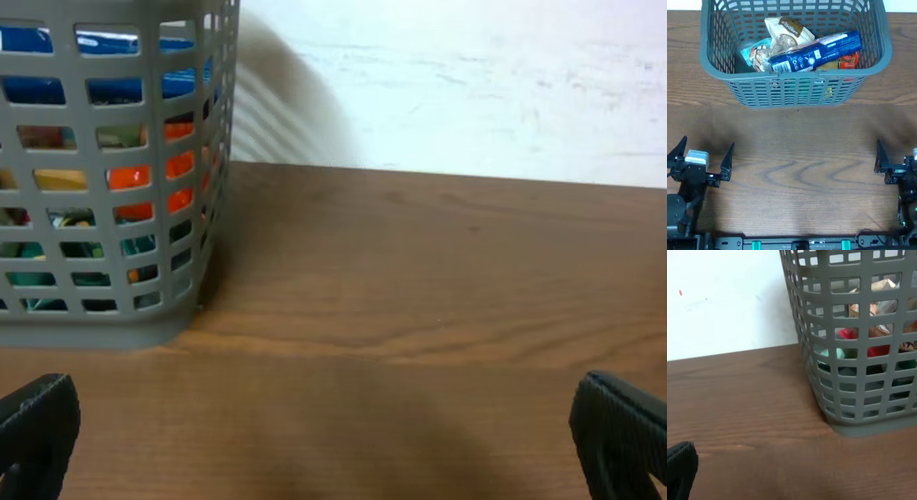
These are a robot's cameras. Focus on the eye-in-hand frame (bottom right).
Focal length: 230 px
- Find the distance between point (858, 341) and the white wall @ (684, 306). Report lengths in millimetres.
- 483 mm
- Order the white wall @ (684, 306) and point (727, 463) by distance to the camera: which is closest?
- point (727, 463)
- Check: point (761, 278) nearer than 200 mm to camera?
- no
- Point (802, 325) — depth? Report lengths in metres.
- 0.271 m
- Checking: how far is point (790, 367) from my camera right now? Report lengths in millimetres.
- 512 mm
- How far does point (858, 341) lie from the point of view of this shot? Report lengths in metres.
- 0.218 m
